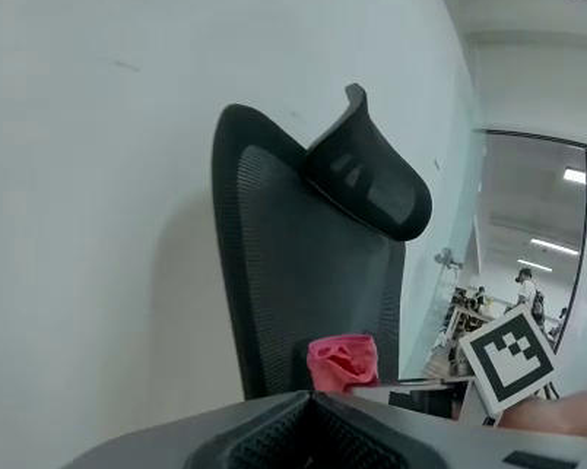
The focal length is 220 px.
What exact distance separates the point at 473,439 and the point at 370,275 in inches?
15.27

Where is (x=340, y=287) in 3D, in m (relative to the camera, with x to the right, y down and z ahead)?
(0.076, 0.083, 0.339)

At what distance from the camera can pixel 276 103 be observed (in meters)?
0.374

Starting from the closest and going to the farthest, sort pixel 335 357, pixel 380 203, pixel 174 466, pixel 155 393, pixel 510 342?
1. pixel 174 466
2. pixel 510 342
3. pixel 335 357
4. pixel 155 393
5. pixel 380 203

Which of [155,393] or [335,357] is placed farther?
[155,393]

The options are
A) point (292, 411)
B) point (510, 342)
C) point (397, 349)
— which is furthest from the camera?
point (397, 349)

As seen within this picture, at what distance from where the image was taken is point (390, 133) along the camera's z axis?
62.2cm

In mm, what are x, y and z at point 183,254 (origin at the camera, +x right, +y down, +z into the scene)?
(-154, 24, 293)

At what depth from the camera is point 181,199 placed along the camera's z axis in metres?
0.290

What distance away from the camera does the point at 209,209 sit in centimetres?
31.6

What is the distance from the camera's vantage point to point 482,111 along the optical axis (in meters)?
1.472

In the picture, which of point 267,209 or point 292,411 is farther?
point 267,209

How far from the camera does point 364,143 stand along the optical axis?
1.065 ft

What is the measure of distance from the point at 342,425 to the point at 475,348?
127 mm

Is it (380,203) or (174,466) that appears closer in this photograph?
(174,466)

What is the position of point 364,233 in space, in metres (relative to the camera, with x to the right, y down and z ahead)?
(0.135, -0.005, 0.414)

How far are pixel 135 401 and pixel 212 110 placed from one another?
0.445 m

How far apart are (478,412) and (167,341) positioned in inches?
14.47

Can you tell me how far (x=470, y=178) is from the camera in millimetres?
1284

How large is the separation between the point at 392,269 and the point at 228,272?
1.360 ft

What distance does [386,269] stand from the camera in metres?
0.469

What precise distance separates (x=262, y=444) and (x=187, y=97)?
1.229 ft

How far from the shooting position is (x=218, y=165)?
20.8cm
